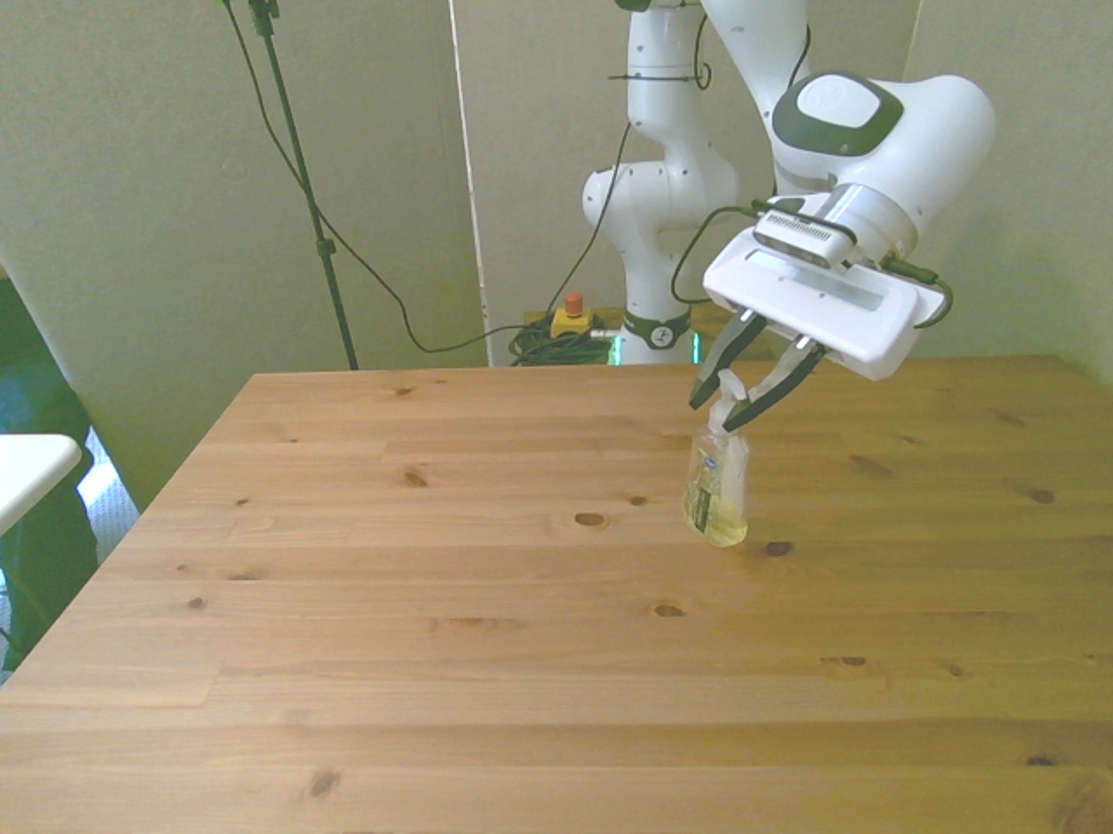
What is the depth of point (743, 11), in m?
0.696
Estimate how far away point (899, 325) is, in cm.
51.5
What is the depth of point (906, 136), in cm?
55.8
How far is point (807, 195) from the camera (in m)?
0.645
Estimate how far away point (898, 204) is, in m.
0.550
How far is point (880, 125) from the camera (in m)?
0.562
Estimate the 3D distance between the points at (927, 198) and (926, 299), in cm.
9.4
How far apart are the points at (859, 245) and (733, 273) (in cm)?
11.6
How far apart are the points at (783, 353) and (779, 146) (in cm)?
19.4
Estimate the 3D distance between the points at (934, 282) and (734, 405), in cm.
17.8
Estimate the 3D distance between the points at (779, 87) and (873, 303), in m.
0.332
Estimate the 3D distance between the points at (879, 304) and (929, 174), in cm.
11.9
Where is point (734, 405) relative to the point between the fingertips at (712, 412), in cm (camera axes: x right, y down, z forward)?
1.4, -0.6, -2.3
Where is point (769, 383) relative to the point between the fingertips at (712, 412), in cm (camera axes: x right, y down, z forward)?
4.0, -2.4, -3.3
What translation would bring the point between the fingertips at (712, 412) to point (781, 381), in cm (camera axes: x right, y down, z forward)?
5.2, -2.6, -2.8
